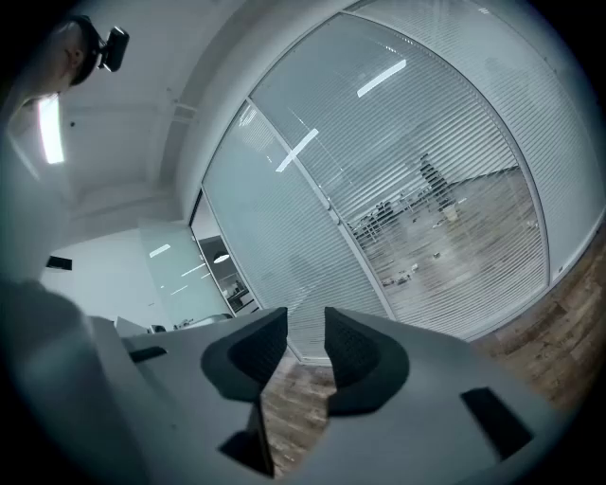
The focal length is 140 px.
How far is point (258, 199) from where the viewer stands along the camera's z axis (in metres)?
1.106

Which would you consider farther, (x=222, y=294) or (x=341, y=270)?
(x=222, y=294)

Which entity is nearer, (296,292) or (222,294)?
(296,292)

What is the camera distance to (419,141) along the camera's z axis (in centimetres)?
51.6

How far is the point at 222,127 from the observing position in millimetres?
1154

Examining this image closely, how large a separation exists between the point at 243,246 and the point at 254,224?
0.936 feet

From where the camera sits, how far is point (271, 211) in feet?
3.503

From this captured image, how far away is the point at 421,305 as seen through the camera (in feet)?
2.182

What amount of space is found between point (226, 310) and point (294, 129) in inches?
96.24

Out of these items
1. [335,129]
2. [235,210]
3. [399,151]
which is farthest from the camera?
[235,210]

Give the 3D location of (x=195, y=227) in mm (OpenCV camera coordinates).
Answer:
(-1846, -222, 2095)

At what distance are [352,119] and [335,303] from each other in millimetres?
1186

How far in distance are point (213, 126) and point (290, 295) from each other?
2.008 m

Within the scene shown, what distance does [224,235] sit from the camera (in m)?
1.466

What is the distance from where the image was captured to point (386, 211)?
689 millimetres

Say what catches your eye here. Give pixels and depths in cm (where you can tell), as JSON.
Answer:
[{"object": "blinds", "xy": [427, 160], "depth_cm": 52.4}, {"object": "floor", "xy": [294, 403]}]

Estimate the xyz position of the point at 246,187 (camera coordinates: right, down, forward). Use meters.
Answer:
(-0.495, -0.466, 1.148)

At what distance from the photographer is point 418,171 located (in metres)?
0.561
